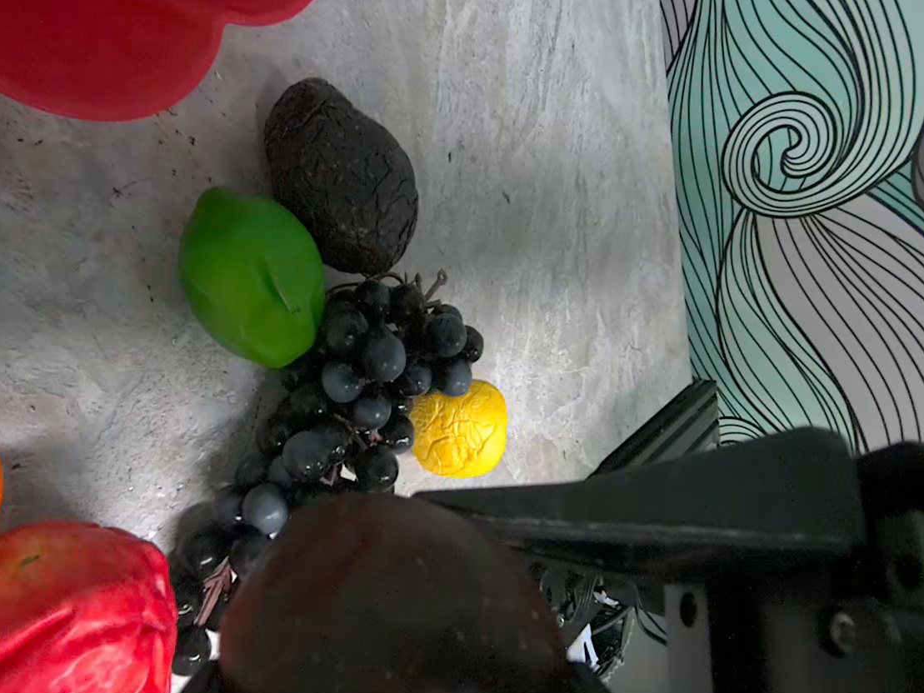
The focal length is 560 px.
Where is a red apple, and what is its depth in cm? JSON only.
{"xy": [41, 665], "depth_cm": 14.1}
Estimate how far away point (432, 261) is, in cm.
33.1
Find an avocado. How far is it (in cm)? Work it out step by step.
Position in the image: (342, 172)
Edges: (278, 99), (402, 254)
Size in the image = sqrt((402 - 278)**2 + (254 - 99)**2) = 198 px
Real size ~ 7.9 cm
Depth = focal length * real size / size in the image = 560 * 7.9 / 198 = 22.3 cm
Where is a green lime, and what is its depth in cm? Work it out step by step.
Position in the image: (251, 276)
Edges: (228, 349), (277, 203)
Size in the image = sqrt((277 - 228)**2 + (349 - 203)**2) = 154 px
Real size ~ 5.5 cm
Depth = focal length * real size / size in the image = 560 * 5.5 / 154 = 20.0 cm
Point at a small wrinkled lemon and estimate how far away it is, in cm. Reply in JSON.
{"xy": [459, 428], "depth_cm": 28.5}
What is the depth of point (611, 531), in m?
0.104
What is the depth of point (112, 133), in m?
0.210
